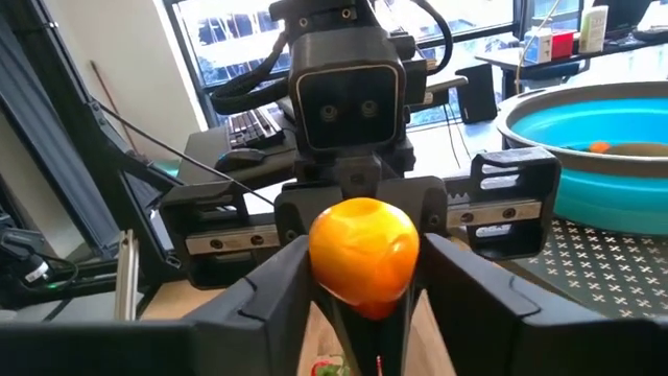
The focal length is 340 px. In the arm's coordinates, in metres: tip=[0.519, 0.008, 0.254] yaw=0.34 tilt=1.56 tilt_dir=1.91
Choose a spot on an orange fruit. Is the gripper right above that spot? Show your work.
Orange fruit: pixel (362, 234)
Where the gripper would land: (373, 244)
Error right in the picture ≈ -0.002 m
Error up in the picture ≈ -0.016 m (measured in the arm's xy plane; from this camera angle, the point appears above the landing spot)
Picture right, in the arm's axes = (cos(yaw), sin(yaw)) = (cos(0.34), sin(0.34)) = (0.943, 0.333)
Picture up, in the arm's axes = (-sin(yaw), cos(yaw)) = (-0.333, 0.943)
Move = error right * picture right + error up * picture up = -0.002 * (0.943, 0.333) + (-0.016) * (-0.333, 0.943) = (0.003, -0.016) m
Goal = tip + move = (0.519, 0.008) + (0.003, -0.016) = (0.522, -0.008) m
Length of the move = sqrt(0.003^2 + (-0.016)^2) = 0.016 m
Lined up (within 0.02 m)? 0.016 < 0.02, so yes
